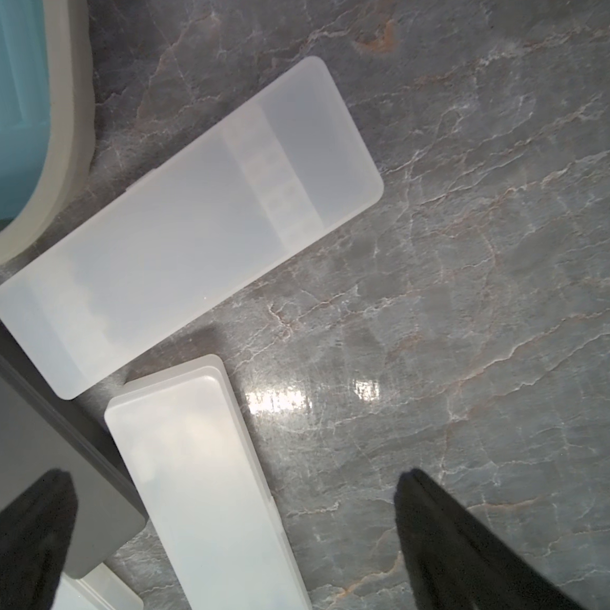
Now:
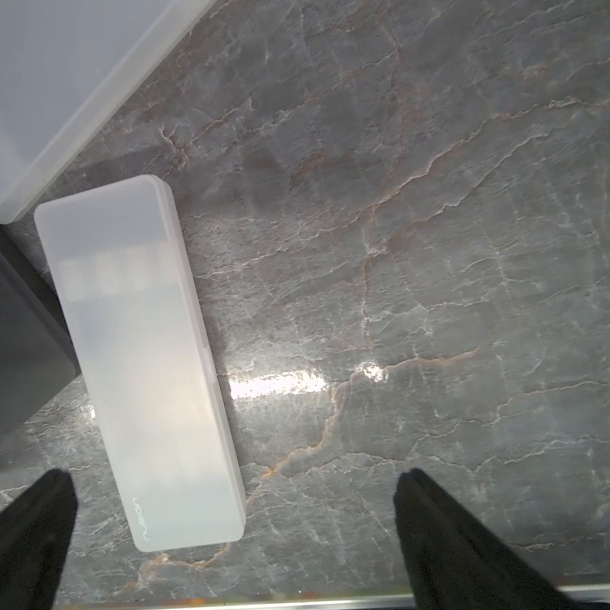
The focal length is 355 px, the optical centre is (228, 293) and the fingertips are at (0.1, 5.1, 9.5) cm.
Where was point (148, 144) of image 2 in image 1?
[255, 318]
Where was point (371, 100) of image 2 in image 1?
[467, 295]
